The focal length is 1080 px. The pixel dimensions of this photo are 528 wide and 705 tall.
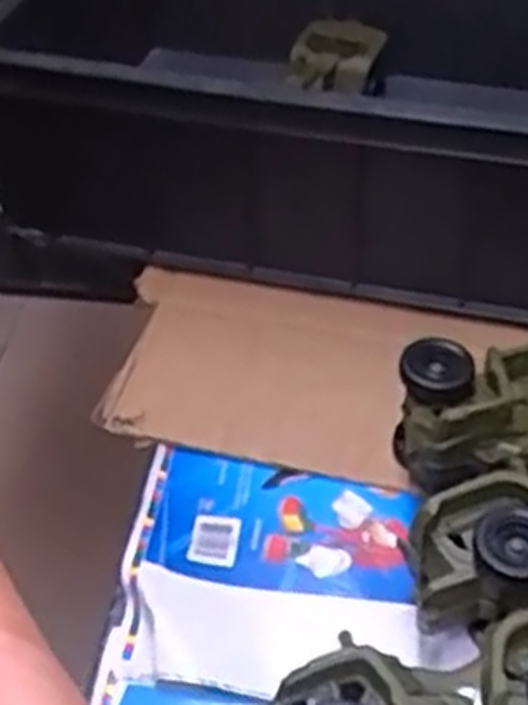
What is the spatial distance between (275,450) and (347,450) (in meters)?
0.046

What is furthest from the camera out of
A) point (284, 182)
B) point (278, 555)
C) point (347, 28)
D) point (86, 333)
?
point (86, 333)

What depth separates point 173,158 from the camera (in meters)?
0.757

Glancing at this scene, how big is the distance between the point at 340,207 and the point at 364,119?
76 mm

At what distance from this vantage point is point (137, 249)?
2.721 ft

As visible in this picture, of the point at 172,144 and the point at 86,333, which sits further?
the point at 86,333

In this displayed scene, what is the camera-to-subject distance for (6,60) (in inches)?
29.14

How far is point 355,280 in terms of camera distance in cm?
79.2

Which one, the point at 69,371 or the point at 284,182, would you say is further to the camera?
the point at 69,371

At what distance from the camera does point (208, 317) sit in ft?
2.581

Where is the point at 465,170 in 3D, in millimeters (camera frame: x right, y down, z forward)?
(133, -119, 699)

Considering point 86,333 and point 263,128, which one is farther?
point 86,333

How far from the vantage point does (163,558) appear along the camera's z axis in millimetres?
642

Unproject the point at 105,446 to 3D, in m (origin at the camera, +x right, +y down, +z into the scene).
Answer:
(-0.258, 0.152, 1.792)

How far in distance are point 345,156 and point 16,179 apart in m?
0.266

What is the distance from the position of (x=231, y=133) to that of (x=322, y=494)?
0.247 metres

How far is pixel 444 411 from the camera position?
0.627m

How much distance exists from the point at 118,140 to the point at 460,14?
397 millimetres

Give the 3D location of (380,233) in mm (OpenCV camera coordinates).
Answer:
(82, -84, 757)

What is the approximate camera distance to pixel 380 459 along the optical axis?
0.696 metres

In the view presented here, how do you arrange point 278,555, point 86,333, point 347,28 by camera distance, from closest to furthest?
point 278,555 → point 347,28 → point 86,333

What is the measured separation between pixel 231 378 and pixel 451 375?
0.173 metres

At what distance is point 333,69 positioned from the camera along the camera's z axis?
93.6 centimetres
